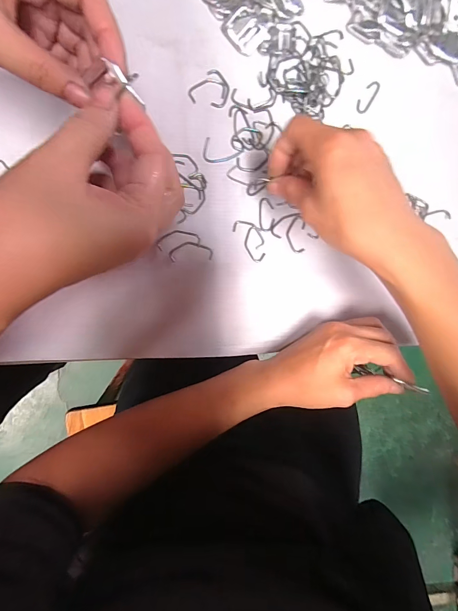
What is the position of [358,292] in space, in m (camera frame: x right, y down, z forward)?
(0.125, -0.013, 0.316)

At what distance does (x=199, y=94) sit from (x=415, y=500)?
1388 mm

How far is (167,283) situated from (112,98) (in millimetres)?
158

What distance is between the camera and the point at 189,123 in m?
0.300

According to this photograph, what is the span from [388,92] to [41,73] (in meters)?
0.301

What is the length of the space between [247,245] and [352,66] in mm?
198

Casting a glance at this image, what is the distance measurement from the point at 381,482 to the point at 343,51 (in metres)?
1.347

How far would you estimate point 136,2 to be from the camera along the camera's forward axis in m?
0.292

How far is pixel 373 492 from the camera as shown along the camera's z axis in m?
1.220

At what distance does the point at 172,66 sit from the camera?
0.296 meters

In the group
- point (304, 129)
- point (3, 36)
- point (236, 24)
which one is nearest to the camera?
point (3, 36)

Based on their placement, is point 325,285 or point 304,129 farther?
point 325,285

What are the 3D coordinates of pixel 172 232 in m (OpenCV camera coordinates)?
(-0.052, -0.066, 0.298)

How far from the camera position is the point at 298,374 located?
0.268 m

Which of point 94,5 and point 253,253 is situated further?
point 253,253

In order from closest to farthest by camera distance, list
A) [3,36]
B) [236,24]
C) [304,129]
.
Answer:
[3,36] < [304,129] < [236,24]

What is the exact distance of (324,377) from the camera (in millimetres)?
263

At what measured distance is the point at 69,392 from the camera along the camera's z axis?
1.039 m

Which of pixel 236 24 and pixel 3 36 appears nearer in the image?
pixel 3 36

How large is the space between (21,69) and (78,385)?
1.006m

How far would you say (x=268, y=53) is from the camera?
0.982ft

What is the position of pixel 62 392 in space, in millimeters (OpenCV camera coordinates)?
(-538, 280, 1053)

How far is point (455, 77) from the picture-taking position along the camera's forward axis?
1.042ft
